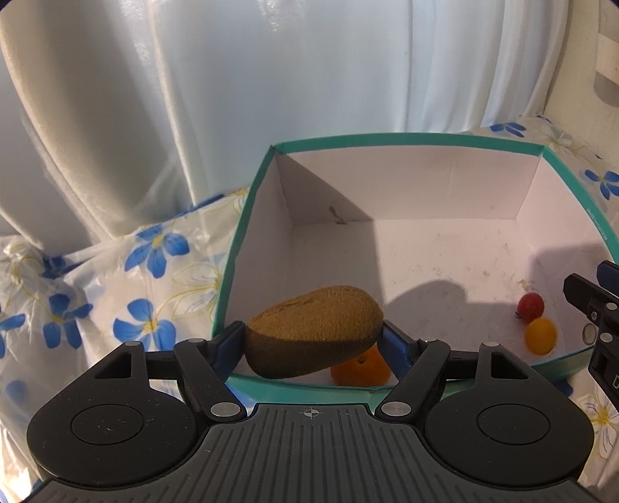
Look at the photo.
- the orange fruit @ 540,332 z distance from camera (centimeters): 18.1
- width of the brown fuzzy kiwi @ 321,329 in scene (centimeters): 3.5
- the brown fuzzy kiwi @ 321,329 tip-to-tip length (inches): 2.6
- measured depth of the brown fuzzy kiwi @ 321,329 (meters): 0.121
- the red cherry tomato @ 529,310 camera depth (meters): 0.198
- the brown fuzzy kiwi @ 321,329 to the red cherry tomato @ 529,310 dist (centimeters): 20.5
